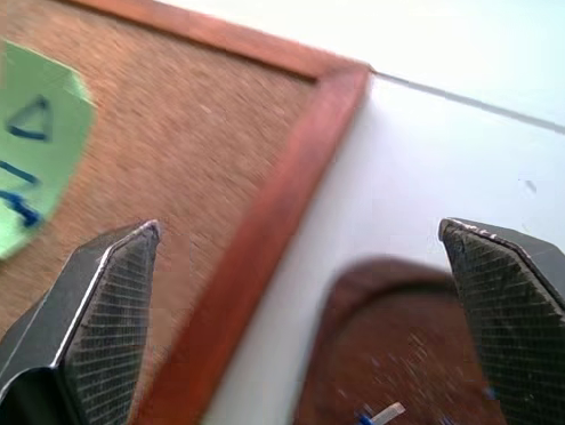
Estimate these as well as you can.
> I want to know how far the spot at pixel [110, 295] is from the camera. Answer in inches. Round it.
Estimated at 3 in.
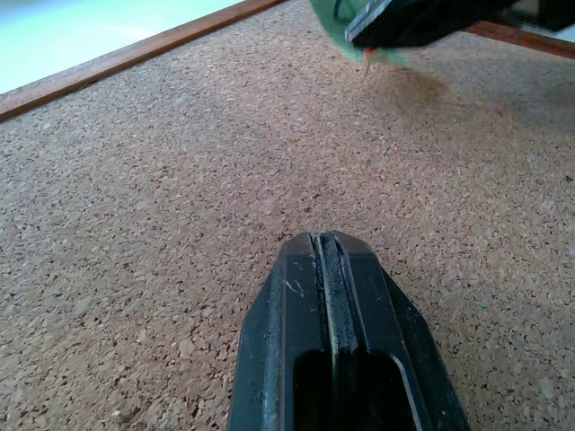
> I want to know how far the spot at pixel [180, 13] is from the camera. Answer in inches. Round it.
Estimated at 9 in.
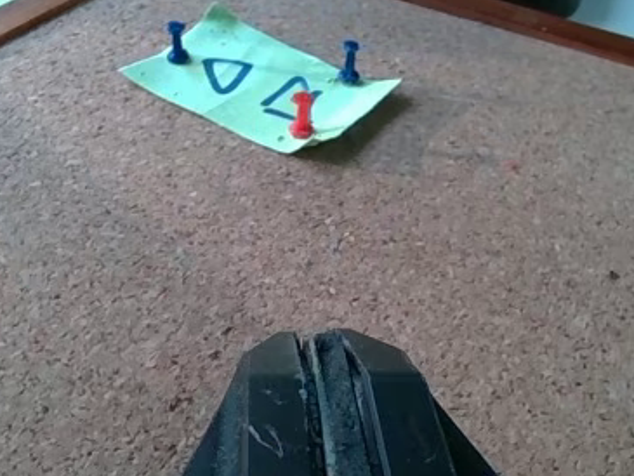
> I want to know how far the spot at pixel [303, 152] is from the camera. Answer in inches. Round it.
Estimated at 8 in.
